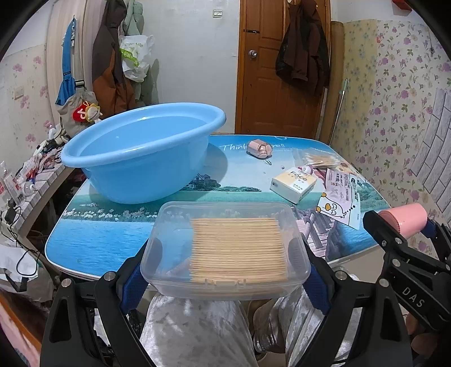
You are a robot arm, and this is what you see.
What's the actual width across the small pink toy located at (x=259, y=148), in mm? 45 millimeters
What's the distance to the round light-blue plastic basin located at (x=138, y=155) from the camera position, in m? 0.125 meters
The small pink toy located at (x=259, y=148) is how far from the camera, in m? 0.292 meters
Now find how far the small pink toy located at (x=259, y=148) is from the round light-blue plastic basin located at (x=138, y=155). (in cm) 21.6 centimeters
